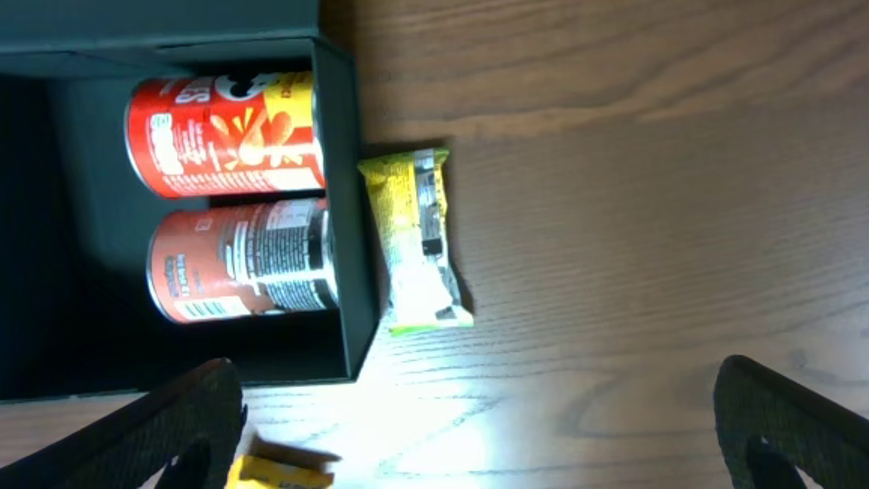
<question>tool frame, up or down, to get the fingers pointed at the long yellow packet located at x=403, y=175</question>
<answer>Down.</answer>
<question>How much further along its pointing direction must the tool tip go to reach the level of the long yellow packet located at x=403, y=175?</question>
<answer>215 mm.</answer>
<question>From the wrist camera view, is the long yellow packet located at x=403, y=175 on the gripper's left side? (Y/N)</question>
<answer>Y.</answer>
